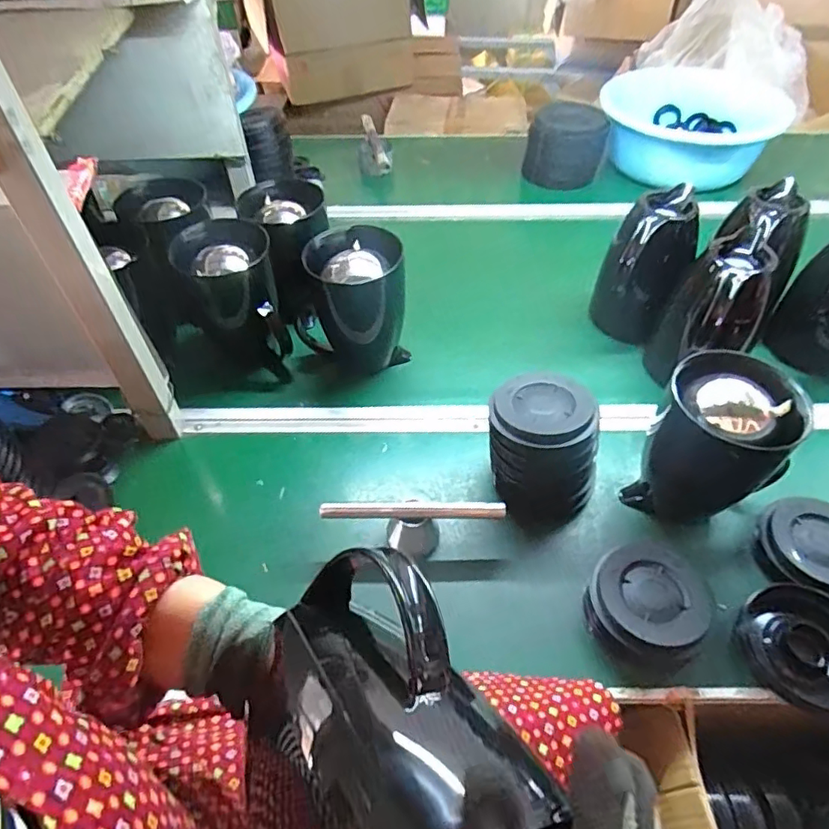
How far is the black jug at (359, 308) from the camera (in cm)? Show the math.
Edges: (363, 224), (363, 375)
Actual span ≈ 21.3 cm
Span in the image = 375 − 224 = 151 px
Focal length ≈ 560 px
Distance from the camera = focal length × actual span ÷ span in the image = 560 × 21.3 ÷ 151 = 79.0 cm
